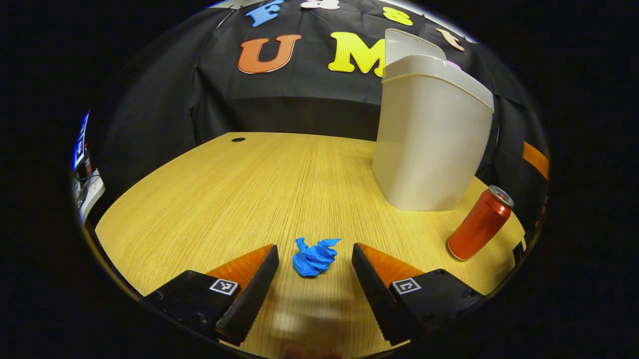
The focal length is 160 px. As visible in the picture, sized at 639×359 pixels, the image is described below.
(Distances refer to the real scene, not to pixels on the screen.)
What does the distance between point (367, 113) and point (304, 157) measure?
0.392 metres

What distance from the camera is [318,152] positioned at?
16.74 inches

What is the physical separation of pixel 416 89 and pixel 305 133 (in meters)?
0.543

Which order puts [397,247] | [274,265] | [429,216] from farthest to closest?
[429,216] → [397,247] → [274,265]

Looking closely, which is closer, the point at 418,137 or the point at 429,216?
the point at 418,137

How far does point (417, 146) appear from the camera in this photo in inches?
6.91

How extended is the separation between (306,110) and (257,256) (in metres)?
0.618

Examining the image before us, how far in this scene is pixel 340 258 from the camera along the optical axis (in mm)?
147

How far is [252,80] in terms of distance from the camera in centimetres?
51.0

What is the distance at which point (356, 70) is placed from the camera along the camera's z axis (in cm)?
48.7

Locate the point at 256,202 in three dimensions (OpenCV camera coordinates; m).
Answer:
(-0.089, 0.033, 0.218)

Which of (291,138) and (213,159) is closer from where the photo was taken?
(213,159)

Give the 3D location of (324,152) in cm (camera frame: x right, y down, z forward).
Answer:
(1.9, -9.4, 43.3)

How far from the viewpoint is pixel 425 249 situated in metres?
0.150

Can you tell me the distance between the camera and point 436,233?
0.568ft

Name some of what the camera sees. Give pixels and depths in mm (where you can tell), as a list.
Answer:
- crumpled blue paper [315,257]: 125 mm
- red pop can [479,223]
- white garbage bin [429,140]: 161 mm
- wooden desktop [239,199]: 218 mm

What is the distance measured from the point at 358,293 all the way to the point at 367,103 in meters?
0.672

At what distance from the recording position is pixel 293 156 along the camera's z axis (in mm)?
391
